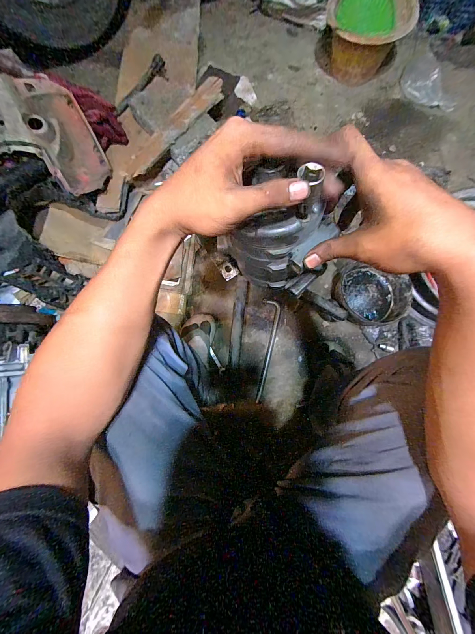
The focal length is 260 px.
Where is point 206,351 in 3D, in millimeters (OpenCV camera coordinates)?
(-89, 102, 747)

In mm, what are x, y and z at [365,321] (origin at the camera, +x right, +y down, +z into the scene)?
(383, 15, 786)

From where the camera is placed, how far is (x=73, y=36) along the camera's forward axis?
3.062 feet

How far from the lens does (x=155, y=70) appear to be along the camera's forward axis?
0.914 meters

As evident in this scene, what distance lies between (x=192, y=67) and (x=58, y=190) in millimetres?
640

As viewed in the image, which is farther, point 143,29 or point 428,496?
point 143,29

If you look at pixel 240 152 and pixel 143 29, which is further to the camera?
pixel 143 29

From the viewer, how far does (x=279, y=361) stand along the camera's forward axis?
779 millimetres

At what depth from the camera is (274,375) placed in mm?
773

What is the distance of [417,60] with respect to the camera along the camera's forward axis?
898 millimetres

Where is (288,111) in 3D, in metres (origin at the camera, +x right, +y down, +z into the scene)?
(0.177, -0.703, 0.924)

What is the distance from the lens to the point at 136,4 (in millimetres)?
974

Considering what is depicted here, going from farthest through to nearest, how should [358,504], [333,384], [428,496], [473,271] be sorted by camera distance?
[333,384]
[358,504]
[428,496]
[473,271]

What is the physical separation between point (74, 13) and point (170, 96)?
1.565 feet

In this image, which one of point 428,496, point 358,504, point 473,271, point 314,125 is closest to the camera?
point 473,271

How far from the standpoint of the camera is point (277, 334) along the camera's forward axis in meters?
0.795

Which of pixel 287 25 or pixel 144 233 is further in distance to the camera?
pixel 287 25

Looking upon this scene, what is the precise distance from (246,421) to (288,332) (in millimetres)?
286

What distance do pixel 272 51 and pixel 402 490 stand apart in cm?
134.3

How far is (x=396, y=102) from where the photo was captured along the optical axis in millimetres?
916

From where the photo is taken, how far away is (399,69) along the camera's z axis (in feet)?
3.044

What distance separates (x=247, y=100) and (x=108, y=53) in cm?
56.0

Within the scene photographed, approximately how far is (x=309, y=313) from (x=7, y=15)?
1270 mm
